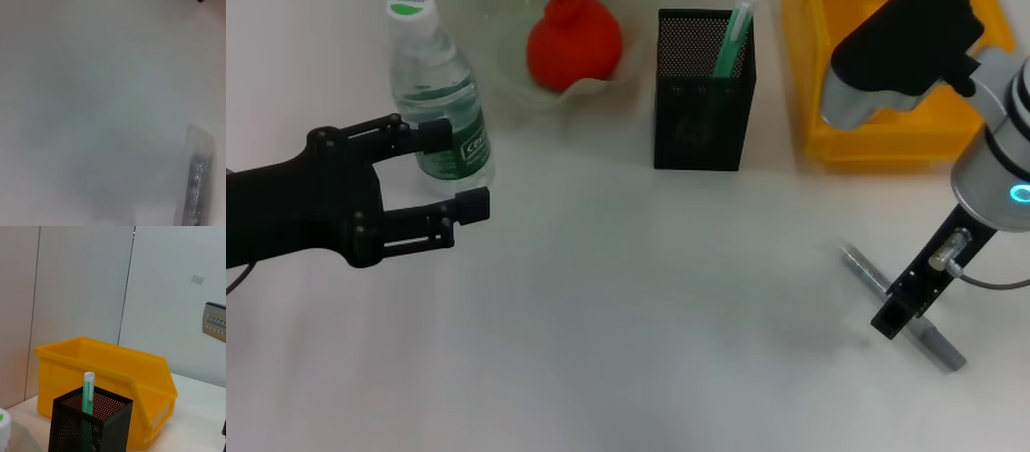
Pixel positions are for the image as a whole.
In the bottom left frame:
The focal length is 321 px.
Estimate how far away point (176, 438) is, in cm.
55.1
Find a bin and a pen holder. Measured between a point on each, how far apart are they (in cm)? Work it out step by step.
Bin: at (115, 372), depth: about 47.5 cm
Pen holder: at (89, 425), depth: about 35.8 cm
Offset in the image plane: about 4.9 cm
Depth offset = 47.5 - 35.8 = 11.7 cm
Straight-line distance = sqrt(offset in the image plane^2 + depth offset^2) = sqrt(4.9^2 + 11.7^2) = 12.7 cm
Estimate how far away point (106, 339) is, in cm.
89.2
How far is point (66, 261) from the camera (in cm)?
63.6
